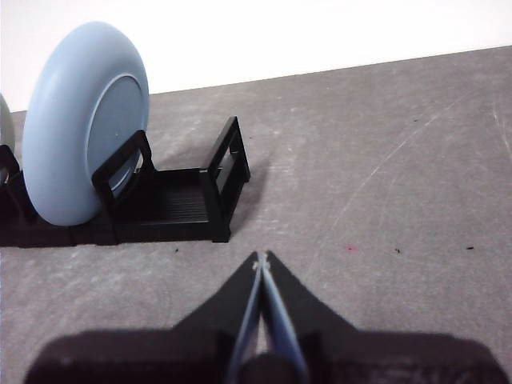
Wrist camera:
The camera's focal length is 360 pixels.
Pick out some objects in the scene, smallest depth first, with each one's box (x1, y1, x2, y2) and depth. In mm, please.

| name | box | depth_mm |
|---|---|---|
| light blue plate | [22, 22, 149, 226] | 294 |
| black dish rack | [0, 117, 250, 247] | 395 |

